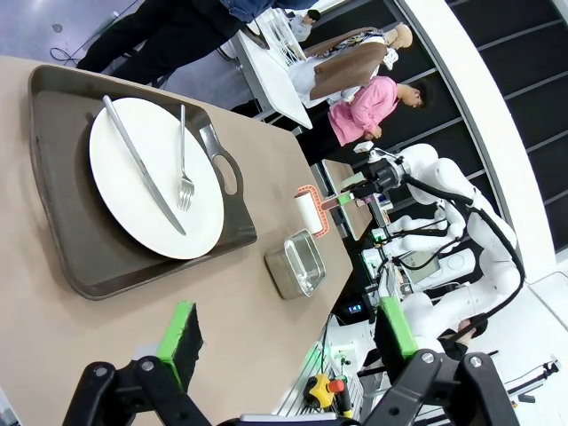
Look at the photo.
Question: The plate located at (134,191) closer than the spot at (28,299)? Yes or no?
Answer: no

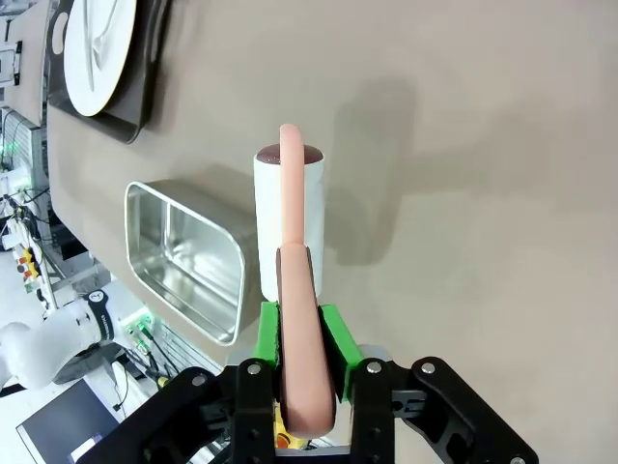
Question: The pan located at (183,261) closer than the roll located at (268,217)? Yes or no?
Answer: no

